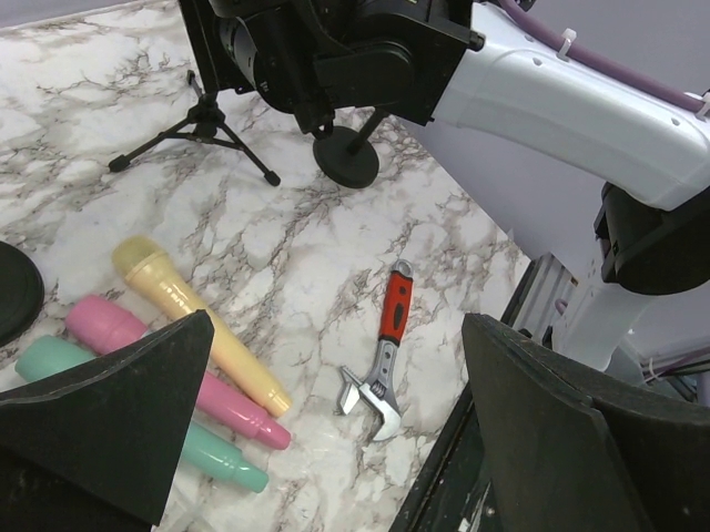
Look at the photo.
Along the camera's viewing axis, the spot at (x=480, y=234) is 76.6 cm out.
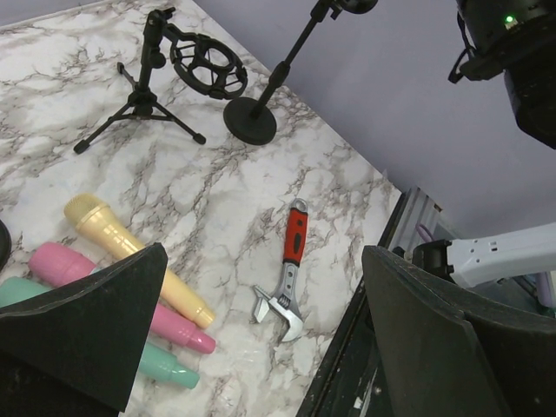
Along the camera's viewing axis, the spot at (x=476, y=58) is 27.6 cm out.
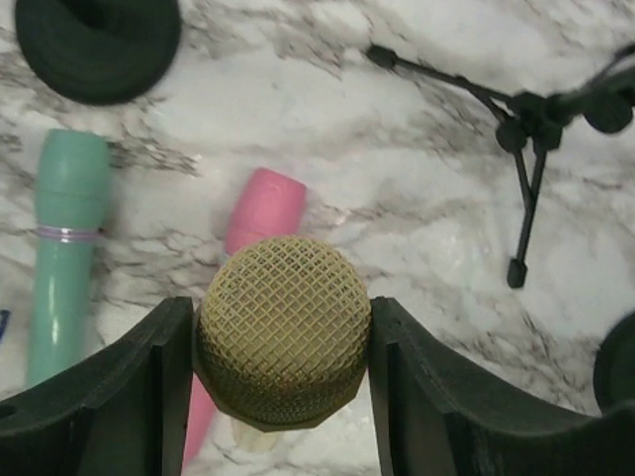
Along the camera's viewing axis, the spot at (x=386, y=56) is 36.3 cm out.
